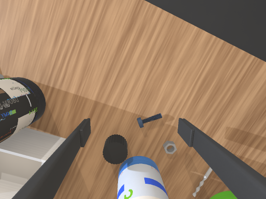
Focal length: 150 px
The vector from the bolt located at (148, 120) to the nut located at (171, 149) has a length of 1.9 inches.
Pixel (67, 42) sits 5.7 inches from the camera.
Seen from the camera, the cap located at (115, 149) lies at a depth of 6.0 inches.
Pixel (103, 169) has a depth from the camera of 7.0 inches.
The bolt located at (148, 120) is at a depth of 6.3 inches.
